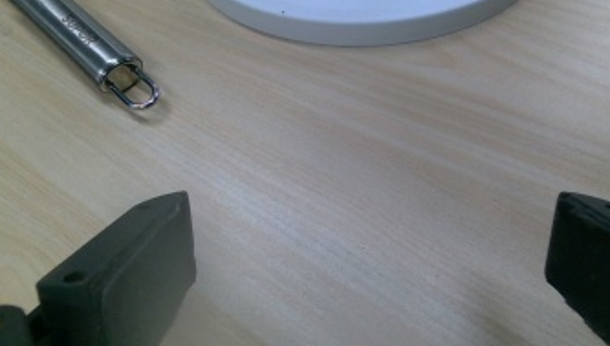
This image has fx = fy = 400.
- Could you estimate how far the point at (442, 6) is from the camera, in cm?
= 16.9
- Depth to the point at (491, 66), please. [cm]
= 16.4
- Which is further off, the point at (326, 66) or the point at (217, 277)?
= point at (326, 66)
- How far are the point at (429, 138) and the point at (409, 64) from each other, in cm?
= 3.9
